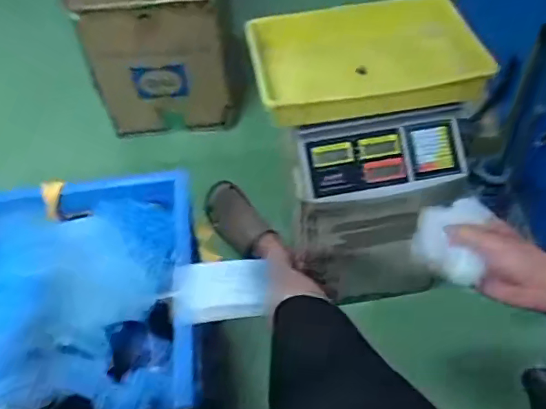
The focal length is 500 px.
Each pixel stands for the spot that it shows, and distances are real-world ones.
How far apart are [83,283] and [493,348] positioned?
948mm

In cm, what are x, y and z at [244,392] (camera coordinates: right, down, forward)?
(-4.1, 26.4, 70.4)

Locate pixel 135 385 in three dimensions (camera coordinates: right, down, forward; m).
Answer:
(-0.177, 0.234, 0.647)

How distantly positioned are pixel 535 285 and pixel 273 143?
1279 millimetres

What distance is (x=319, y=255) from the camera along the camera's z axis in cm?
98.5

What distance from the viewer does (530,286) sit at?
51.6 cm

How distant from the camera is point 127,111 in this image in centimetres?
146.4

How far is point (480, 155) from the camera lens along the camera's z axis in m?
1.363

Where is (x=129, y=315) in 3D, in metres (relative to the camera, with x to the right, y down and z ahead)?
(-0.206, 0.158, 0.718)

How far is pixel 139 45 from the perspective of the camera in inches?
55.33

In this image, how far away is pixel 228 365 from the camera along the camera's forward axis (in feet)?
2.398

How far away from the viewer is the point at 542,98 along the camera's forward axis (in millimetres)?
1116

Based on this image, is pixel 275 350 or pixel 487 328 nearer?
pixel 275 350

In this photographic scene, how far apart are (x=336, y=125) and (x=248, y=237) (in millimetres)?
447

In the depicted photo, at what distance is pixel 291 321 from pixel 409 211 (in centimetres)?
35.4

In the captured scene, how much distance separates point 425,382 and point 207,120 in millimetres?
961

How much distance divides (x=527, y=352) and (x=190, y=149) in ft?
3.680

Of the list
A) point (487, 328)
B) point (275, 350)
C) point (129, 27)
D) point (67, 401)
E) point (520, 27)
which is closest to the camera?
point (67, 401)

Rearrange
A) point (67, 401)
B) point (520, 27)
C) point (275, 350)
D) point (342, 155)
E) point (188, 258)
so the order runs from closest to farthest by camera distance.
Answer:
point (67, 401), point (275, 350), point (188, 258), point (342, 155), point (520, 27)

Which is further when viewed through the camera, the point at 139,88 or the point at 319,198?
the point at 139,88

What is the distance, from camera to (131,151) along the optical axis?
1.610 meters

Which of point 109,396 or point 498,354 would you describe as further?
point 498,354

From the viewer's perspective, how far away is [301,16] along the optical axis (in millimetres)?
882
